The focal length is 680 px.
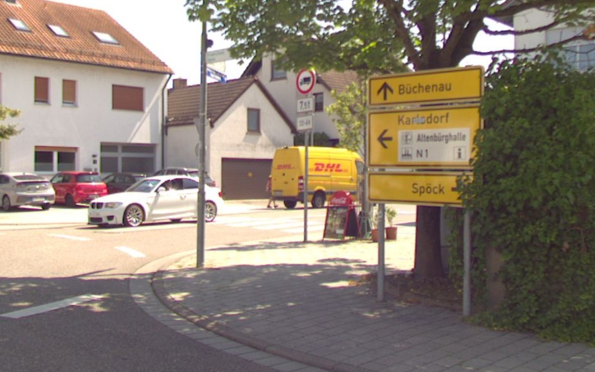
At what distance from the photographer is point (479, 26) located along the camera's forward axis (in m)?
8.88

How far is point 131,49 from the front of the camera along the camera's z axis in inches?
1433

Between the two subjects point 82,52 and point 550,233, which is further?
point 82,52

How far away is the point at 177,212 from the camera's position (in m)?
19.6

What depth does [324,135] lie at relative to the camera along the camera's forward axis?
1592 inches

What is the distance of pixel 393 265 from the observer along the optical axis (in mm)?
11730

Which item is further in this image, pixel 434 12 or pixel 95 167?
pixel 95 167

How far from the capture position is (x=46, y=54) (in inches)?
1203

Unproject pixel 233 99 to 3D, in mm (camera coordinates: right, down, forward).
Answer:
(-3298, -4248, 34307)

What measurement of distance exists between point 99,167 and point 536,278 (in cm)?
2858

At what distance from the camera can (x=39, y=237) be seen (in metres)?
16.6

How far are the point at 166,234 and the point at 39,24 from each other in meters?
21.2

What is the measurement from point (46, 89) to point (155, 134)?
20.7 ft

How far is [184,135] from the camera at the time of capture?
113 feet

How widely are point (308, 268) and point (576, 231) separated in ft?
16.2

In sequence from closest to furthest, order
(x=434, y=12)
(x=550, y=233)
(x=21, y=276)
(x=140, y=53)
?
(x=550, y=233) → (x=21, y=276) → (x=434, y=12) → (x=140, y=53)

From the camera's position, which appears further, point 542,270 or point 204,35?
point 204,35

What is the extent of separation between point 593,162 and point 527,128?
65 centimetres

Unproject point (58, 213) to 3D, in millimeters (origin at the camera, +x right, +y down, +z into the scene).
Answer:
(-9843, 1110, 27277)

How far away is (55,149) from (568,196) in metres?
28.1

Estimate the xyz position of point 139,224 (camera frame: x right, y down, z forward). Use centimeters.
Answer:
(-437, 104, 1854)

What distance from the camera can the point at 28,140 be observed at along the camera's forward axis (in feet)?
98.7

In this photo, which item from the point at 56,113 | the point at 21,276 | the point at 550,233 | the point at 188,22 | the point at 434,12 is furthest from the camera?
the point at 56,113
